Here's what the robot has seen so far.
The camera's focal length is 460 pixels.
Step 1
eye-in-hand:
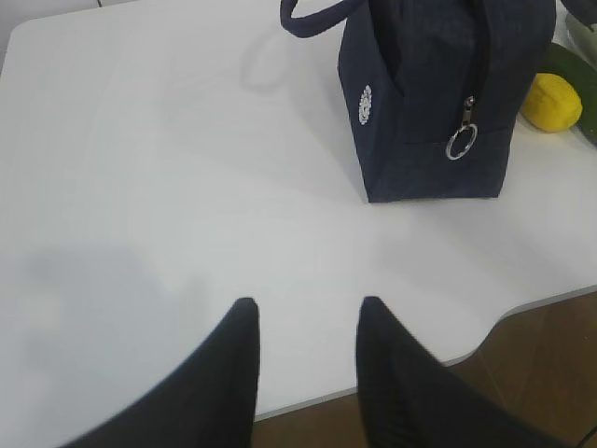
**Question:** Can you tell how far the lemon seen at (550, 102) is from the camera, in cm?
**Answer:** approximately 45.0cm

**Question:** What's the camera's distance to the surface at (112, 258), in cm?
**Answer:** approximately 40.0cm

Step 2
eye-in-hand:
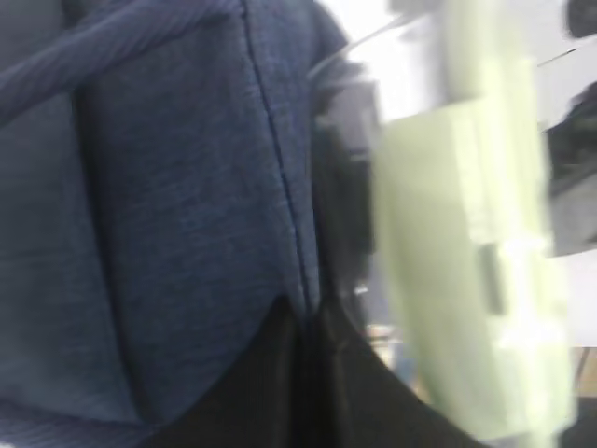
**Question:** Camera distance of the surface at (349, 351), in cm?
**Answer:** approximately 8.8cm

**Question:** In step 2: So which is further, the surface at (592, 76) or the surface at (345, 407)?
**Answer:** the surface at (592, 76)

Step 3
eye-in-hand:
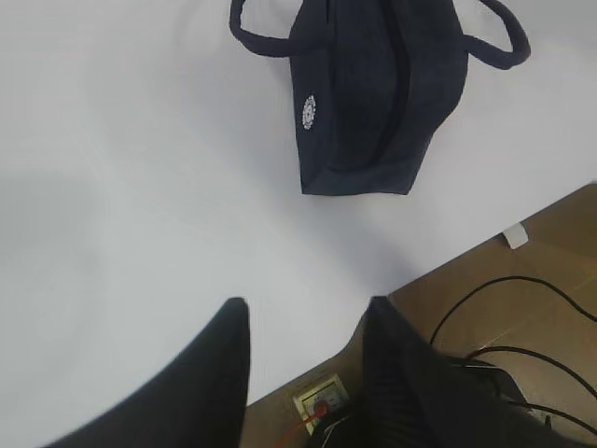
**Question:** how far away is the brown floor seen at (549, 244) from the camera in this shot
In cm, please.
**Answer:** approximately 137.2cm

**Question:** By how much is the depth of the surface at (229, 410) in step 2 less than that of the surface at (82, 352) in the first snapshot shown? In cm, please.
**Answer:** 28.3cm

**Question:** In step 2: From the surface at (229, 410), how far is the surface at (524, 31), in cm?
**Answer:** approximately 94.4cm

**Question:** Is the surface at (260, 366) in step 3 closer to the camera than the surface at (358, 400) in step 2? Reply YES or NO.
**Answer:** NO

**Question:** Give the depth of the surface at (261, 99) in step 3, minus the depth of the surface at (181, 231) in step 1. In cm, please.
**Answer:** 15.0cm

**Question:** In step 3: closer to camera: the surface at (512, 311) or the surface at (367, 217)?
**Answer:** the surface at (367, 217)

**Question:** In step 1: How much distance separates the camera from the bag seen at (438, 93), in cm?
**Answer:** approximately 31.9cm

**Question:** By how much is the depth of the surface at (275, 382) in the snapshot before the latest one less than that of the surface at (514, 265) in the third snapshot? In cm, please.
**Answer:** 126.8cm

